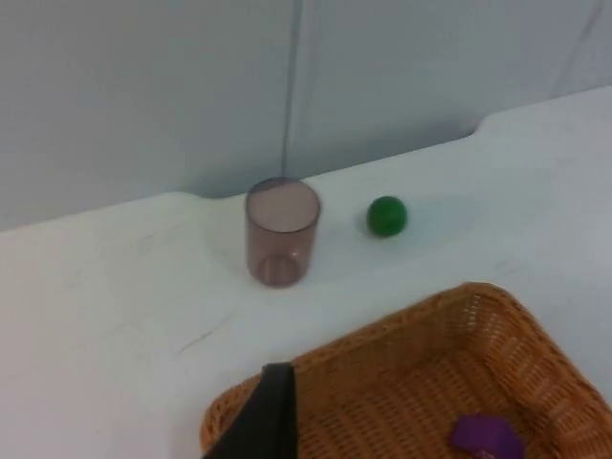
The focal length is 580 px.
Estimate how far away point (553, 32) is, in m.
0.76
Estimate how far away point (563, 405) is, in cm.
49.2
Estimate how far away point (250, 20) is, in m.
0.56
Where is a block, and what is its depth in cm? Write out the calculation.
Position in the image: (487, 437)
Endpoints: (450, 436), (519, 436)
Size in the image = 519 - 450 = 69 px
Actual size ≈ 5.5 cm
Depth = focal length · actual size / size in the image = 580 · 5.5 / 69 = 46.2 cm
